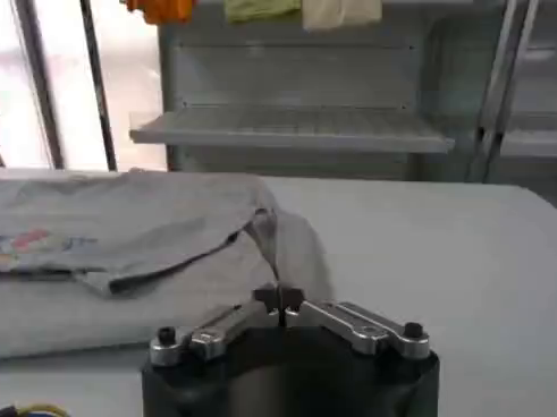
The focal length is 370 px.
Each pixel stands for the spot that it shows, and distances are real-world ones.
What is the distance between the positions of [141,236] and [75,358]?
0.405ft

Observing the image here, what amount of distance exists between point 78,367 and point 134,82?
161.0 cm

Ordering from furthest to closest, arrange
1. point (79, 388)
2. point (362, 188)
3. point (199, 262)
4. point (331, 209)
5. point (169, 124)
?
1. point (169, 124)
2. point (362, 188)
3. point (331, 209)
4. point (199, 262)
5. point (79, 388)

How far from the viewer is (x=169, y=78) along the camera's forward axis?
1.34 metres

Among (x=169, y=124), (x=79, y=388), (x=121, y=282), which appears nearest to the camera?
(x=79, y=388)

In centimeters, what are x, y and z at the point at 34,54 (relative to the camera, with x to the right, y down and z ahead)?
(-108.4, -68.2, 159.9)

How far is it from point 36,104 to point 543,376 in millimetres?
2046

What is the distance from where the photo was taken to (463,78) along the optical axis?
38.78 inches

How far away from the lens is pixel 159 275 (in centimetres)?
27.2

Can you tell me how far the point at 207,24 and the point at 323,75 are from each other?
438 millimetres

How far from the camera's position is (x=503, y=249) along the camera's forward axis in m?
0.35

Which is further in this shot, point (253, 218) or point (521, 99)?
point (521, 99)

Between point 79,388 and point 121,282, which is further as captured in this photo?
point 121,282

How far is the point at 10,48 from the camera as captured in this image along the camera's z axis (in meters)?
1.62

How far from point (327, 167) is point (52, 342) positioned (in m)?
1.25

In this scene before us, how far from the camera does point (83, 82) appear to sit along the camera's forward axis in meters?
1.63

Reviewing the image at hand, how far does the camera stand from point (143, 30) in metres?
1.49

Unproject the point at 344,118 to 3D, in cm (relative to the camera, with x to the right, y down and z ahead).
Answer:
(21.0, -28.9, 120.1)

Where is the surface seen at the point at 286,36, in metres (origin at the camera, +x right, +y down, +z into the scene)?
(0.026, -0.584, 1.264)

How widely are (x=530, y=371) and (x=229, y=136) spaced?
2.938 feet

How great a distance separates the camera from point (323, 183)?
50.1cm

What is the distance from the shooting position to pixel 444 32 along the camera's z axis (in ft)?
3.72
